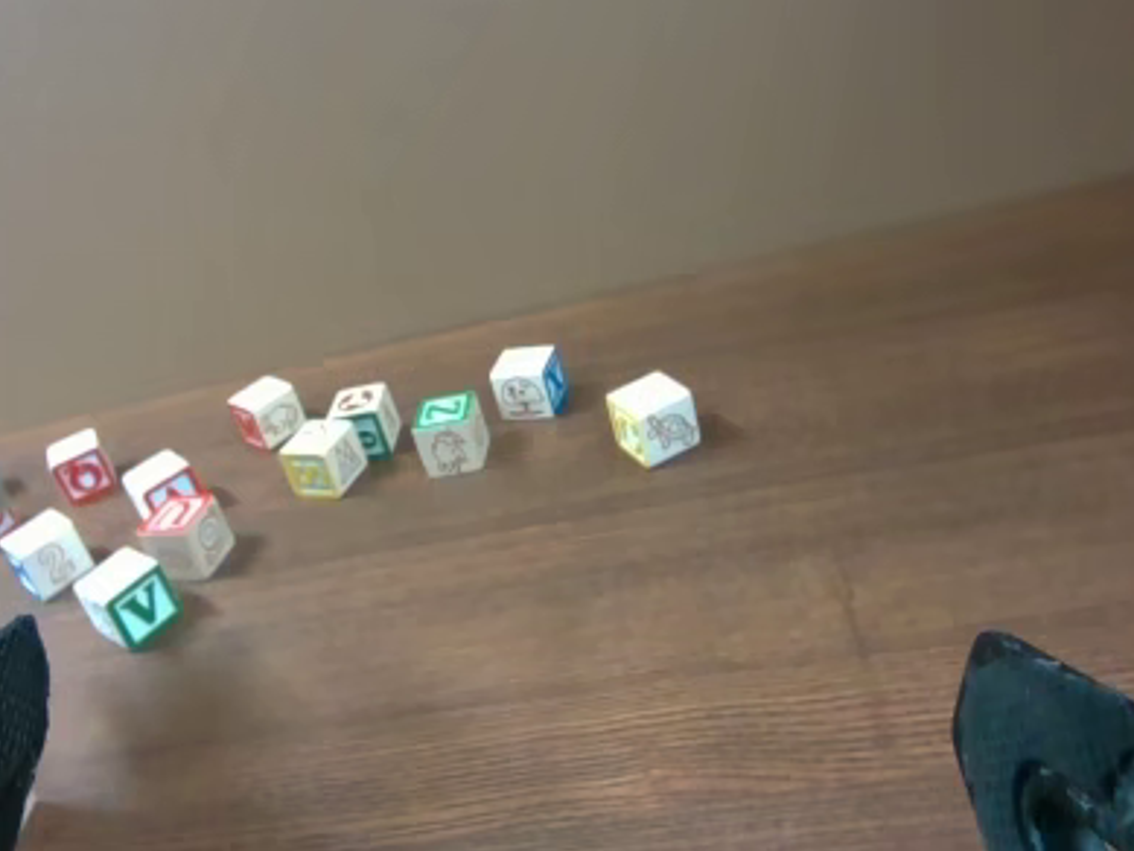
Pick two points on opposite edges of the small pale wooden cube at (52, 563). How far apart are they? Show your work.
Actual size ≈ 3.7 cm
Edge pixels: (29, 523), (66, 586)
Size in pixels = √((66 - 29)² + (586 - 523)²) = 73 px
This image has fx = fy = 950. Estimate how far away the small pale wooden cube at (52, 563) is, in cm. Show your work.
Depth = focal length × actual size / size in pixels = 950 × 3.7 / 73 = 48.2 cm
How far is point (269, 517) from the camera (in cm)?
49.3
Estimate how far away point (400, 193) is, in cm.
61.2
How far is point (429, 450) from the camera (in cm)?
48.1
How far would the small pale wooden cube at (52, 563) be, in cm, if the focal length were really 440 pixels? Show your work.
Depth = focal length × actual size / size in pixels = 440 × 3.7 / 73 = 22.3 cm
